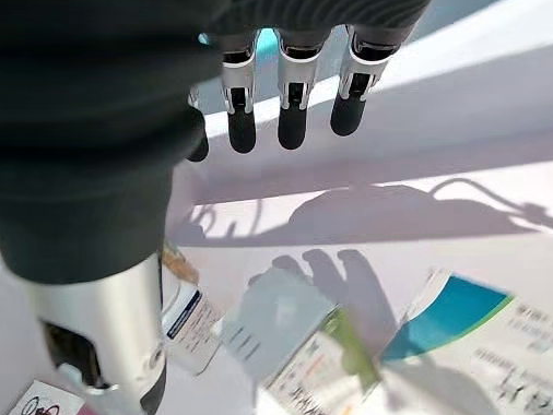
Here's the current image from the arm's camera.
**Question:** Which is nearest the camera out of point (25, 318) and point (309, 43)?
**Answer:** point (309, 43)

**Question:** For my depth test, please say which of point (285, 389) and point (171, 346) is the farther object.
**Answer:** point (171, 346)

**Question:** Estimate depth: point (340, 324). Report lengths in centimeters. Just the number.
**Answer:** 12.3

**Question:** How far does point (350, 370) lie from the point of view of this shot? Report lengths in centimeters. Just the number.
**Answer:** 13.4

